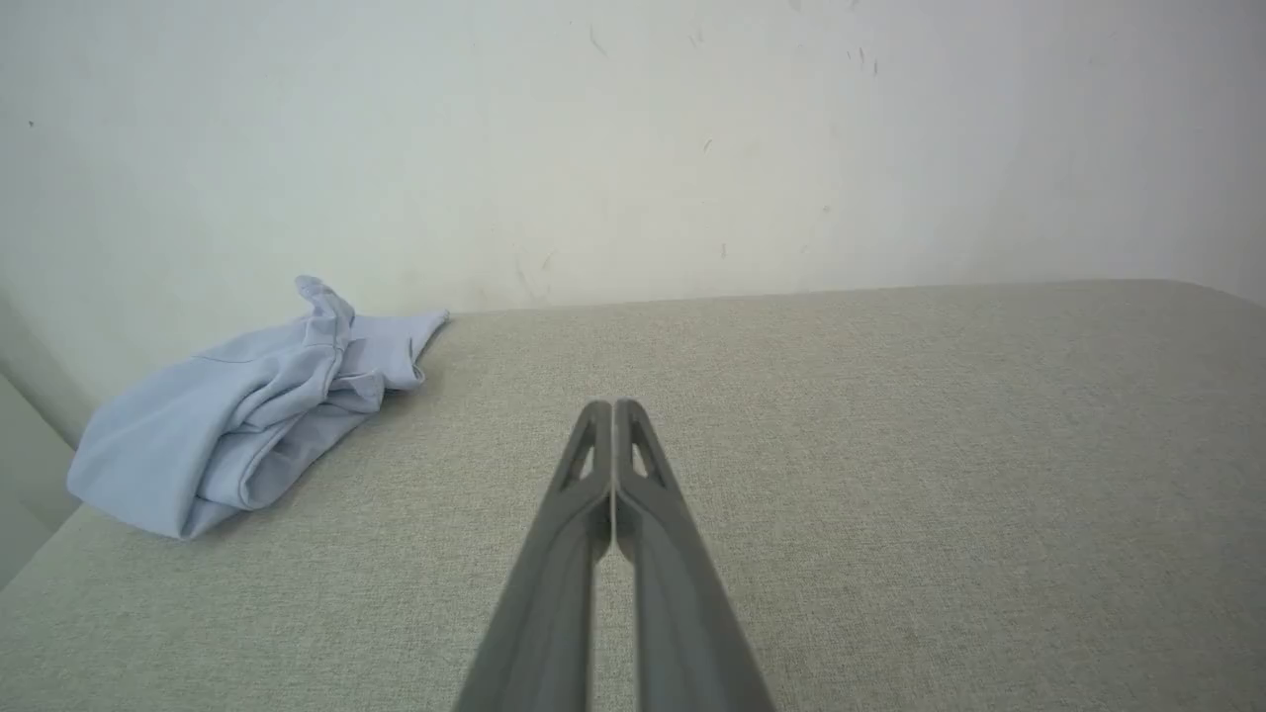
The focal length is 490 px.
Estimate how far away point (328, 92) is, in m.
0.512
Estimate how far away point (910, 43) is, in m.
0.508
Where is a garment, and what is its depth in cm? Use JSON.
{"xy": [209, 438], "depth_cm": 26.3}
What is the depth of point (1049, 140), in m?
0.569
